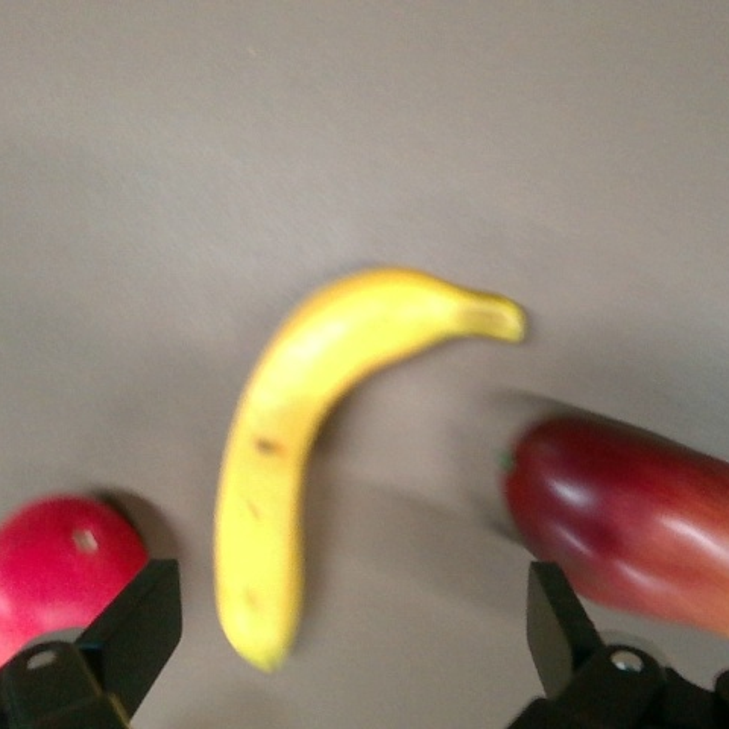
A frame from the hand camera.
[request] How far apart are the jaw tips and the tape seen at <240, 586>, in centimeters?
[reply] I can't find the tape in this picture.
